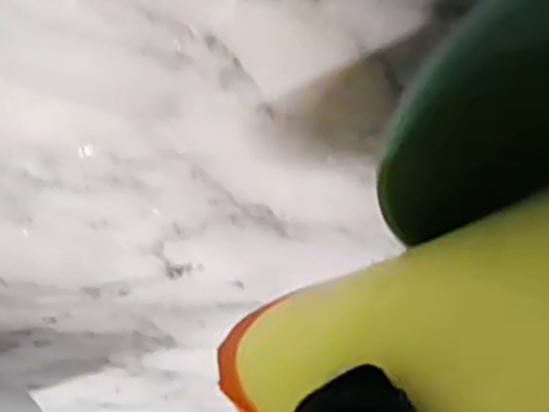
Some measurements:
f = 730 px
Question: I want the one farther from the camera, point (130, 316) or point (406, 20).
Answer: point (130, 316)

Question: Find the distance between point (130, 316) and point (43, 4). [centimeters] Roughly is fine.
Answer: 16 centimeters

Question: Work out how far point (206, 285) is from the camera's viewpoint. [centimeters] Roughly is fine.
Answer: 25 centimeters

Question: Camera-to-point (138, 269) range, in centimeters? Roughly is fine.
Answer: 23 centimeters

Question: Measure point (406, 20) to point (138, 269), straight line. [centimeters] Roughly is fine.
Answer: 13 centimeters

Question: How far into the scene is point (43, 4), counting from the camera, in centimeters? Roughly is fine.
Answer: 13 centimeters

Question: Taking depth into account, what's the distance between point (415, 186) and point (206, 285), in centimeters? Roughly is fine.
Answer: 12 centimeters

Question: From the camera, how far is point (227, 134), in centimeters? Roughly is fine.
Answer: 16 centimeters

